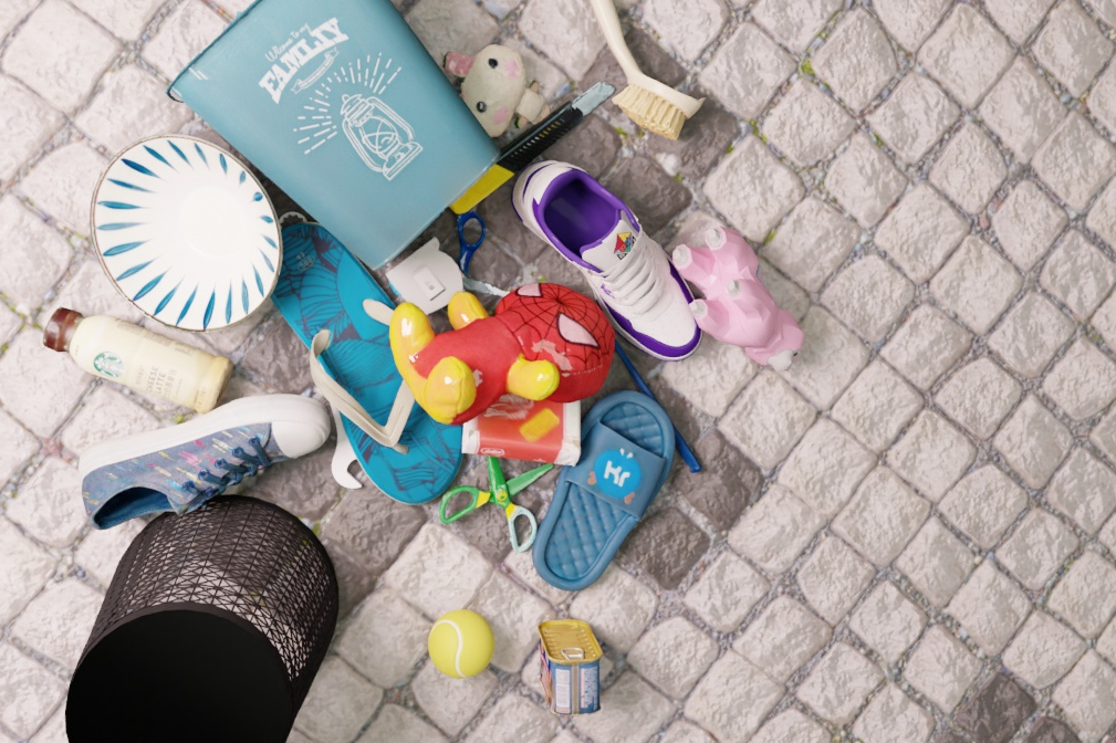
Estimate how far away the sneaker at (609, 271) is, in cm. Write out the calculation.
Edges: (532, 163), (694, 351)
Physical size across the line of sight ≈ 23.3 cm
Apparent size = √((694 − 532)² + (351 − 163)²) = 248 px
Focal length ≈ 1010 px
Depth = focal length × physical size ÷ apparent size = 1010 × 23.3 ÷ 248 = 94.9 cm
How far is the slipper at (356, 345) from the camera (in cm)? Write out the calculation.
Edges: (284, 226), (434, 500)
Physical size across the line of sight ≈ 29.3 cm
Apparent size = √((434 − 284)² + (500 − 226)²) = 312 px
Depth = focal length × physical size ÷ apparent size = 1010 × 29.3 ÷ 312 = 94.8 cm
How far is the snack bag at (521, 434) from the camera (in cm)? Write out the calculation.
Edges: (462, 424), (581, 436)
Physical size across the line of sight ≈ 11.5 cm
Apparent size = √((581 − 462)² + (436 − 424)²) = 120 px
Depth = focal length × physical size ÷ apparent size = 1010 × 11.5 ÷ 120 = 96.8 cm
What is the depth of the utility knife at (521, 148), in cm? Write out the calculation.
Edges: (452, 209), (606, 82)
Physical size across the line of sight ≈ 19.2 cm
Apparent size = √((606 − 452)² + (209 − 82)²) = 200 px
Depth = focal length × physical size ÷ apparent size = 1010 × 19.2 ÷ 200 = 97.0 cm
